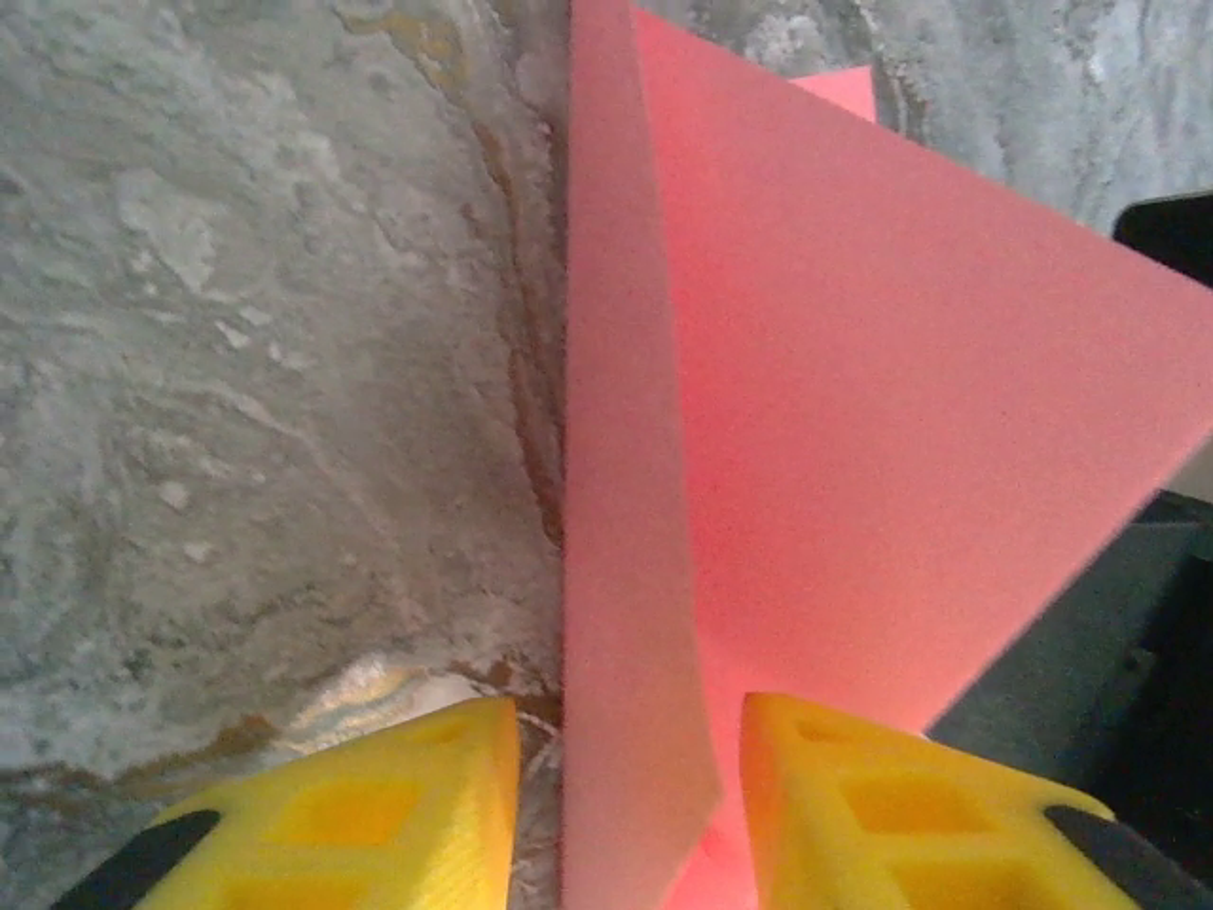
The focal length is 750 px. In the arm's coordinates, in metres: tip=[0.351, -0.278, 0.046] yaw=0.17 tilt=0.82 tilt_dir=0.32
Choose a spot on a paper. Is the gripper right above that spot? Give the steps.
Paper: at (878, 393)
Where the gripper would land: (486, 645)
Error right in the picture ≈ 0.026 m
Error up in the picture ≈ 0.042 m
Picture right, in the arm's axes = (cos(yaw), sin(yaw)) = (cos(0.17), sin(0.17)) = (0.986, 0.169)
Picture up, in the arm's axes = (-sin(yaw), cos(yaw)) = (-0.169, 0.986)
Move = error right × picture right + error up × picture up = 0.026 × (0.986, 0.169) + 0.042 × (-0.169, 0.986) = (0.019, 0.046) m
New position = tip + move = (0.351, -0.278) + (0.019, 0.046) = (0.370, -0.232) m
Distance to move = √(0.019² + 0.046²) = 0.050 m
Lined up (within 0.02 m)? 0.050 ≥ 0.02, so no
